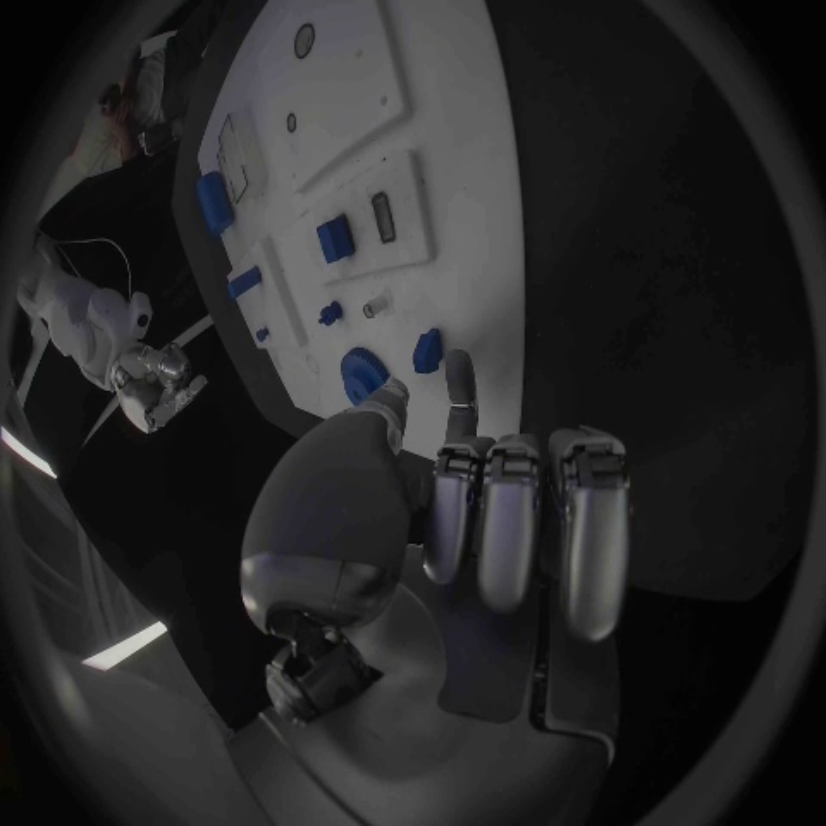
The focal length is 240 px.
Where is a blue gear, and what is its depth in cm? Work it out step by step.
Location: (362, 374)
Edges: (344, 385), (378, 358)
Size in pixels = sqrt((378 - 344)^2 + (385 - 358)^2) = 43 px
Real size: about 4.0 cm
Distance = focal length * real size / size in pixels = 240 * 4.0 / 43 = 22.3 cm
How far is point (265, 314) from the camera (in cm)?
25.1
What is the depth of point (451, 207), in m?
0.104
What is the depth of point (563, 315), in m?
0.108
